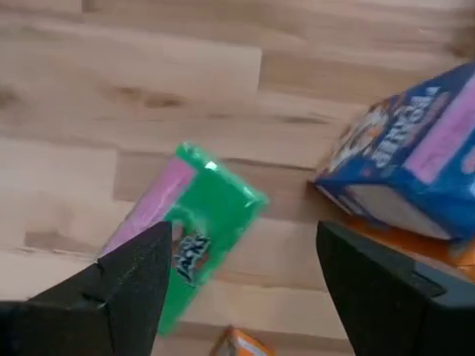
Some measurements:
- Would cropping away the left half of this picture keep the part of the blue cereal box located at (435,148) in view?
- yes
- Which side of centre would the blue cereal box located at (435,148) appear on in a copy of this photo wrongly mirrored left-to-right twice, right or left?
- right
